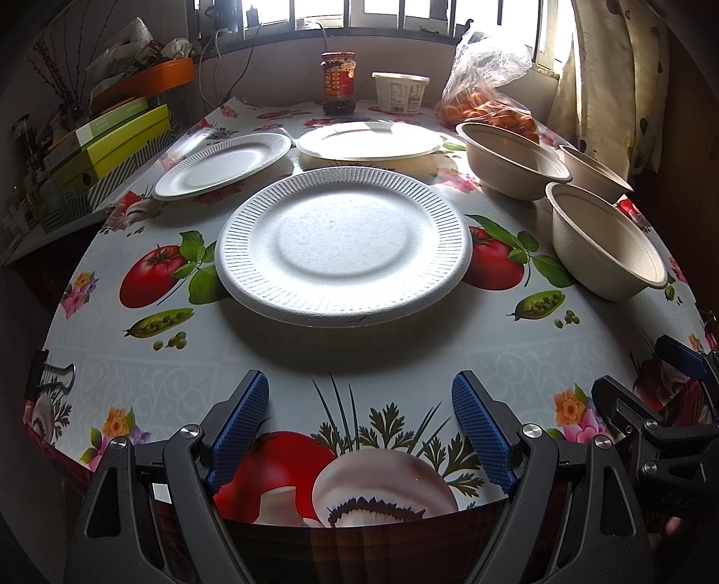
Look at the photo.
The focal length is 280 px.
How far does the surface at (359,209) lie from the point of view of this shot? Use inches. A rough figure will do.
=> Approximately 8 inches.
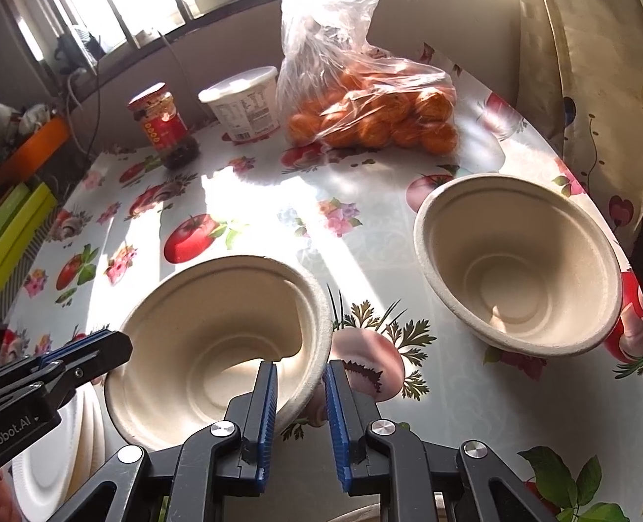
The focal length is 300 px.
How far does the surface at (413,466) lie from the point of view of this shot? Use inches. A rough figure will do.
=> Approximately 2 inches.
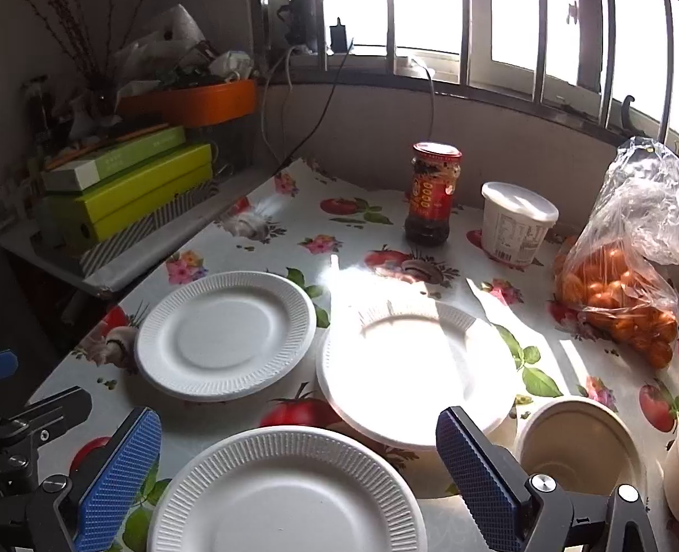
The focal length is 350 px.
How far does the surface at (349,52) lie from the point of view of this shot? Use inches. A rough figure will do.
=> Approximately 24 inches.
